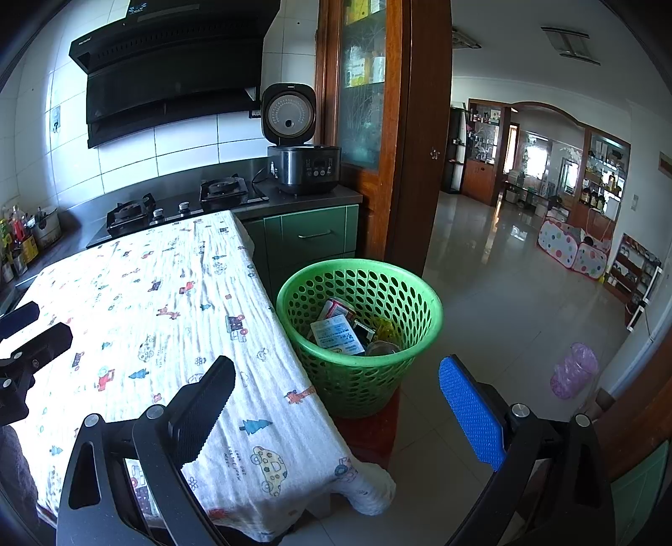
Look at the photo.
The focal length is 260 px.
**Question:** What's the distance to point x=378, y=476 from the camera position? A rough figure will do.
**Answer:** 23 cm.

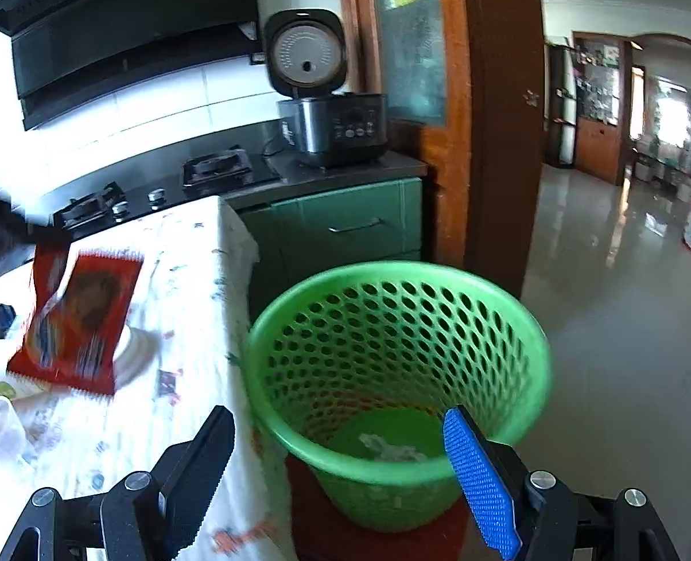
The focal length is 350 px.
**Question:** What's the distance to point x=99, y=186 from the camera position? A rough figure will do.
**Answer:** 101 cm.

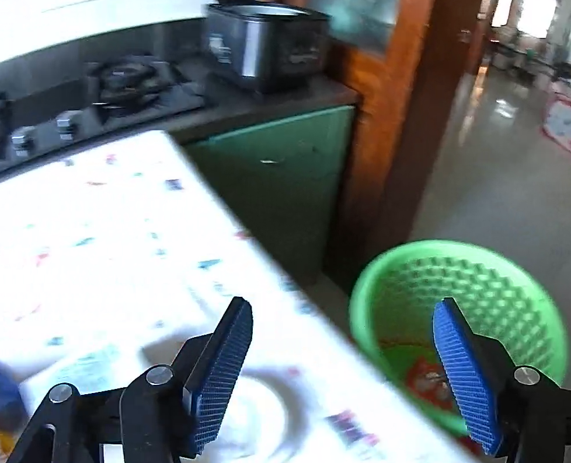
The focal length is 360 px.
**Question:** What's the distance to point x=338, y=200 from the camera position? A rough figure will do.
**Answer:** 112 cm.

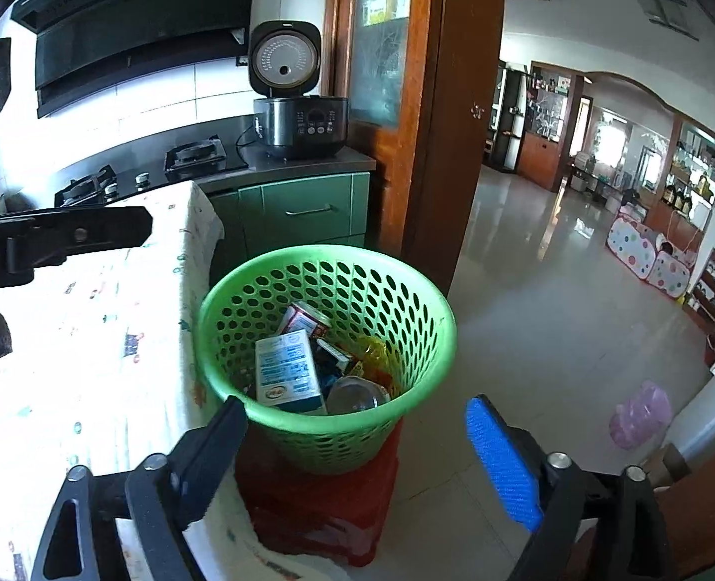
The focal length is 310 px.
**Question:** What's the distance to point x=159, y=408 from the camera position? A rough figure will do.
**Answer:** 18 cm.

